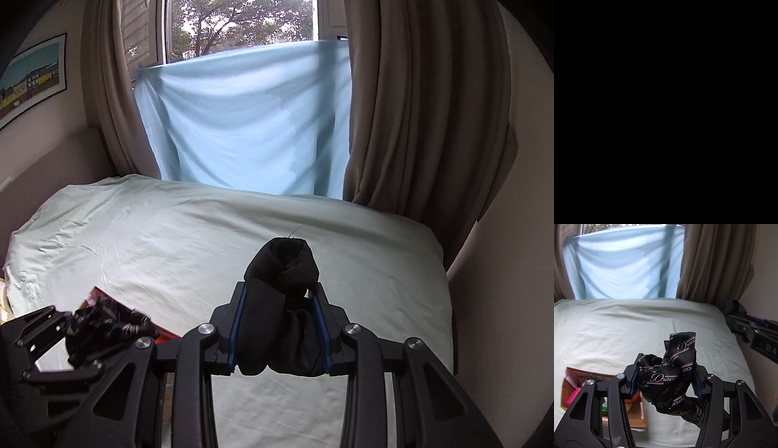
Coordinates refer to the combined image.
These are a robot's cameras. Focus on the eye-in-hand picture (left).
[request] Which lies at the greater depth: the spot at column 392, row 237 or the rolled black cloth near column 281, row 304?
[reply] spot at column 392, row 237
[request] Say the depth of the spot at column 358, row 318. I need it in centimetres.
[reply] 41.3
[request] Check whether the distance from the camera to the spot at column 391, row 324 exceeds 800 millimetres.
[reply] no
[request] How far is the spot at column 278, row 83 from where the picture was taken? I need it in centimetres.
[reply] 68.9
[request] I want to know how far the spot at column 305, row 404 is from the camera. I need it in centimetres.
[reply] 28.7
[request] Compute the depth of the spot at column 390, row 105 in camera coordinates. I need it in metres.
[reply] 0.434
